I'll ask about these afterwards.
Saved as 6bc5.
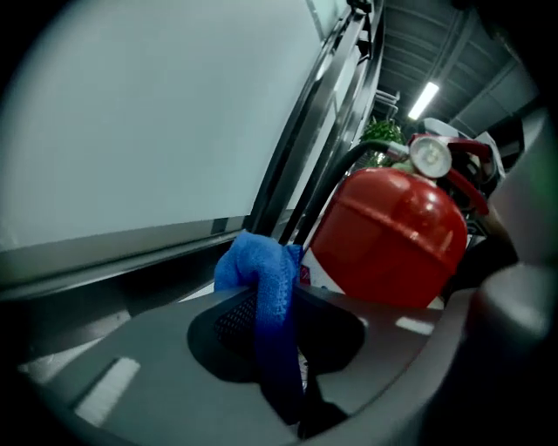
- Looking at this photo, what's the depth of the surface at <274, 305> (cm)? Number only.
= 8.0
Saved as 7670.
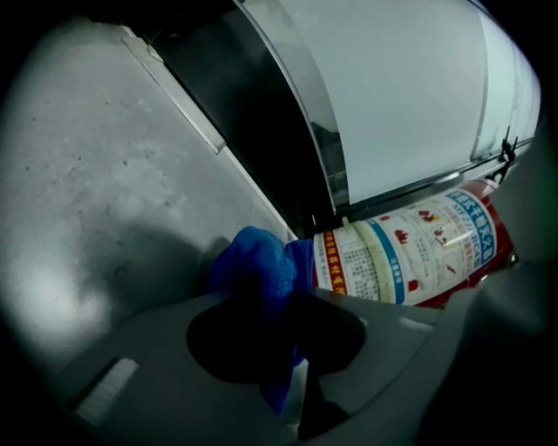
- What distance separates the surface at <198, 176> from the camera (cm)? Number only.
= 15.2
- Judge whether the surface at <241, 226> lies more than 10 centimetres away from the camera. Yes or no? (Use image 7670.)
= yes
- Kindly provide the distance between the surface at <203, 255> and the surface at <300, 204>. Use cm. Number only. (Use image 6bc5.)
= 41.1
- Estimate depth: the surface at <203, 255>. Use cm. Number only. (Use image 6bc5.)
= 26.0
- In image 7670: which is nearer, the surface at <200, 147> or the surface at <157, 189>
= surface at <157, 189>
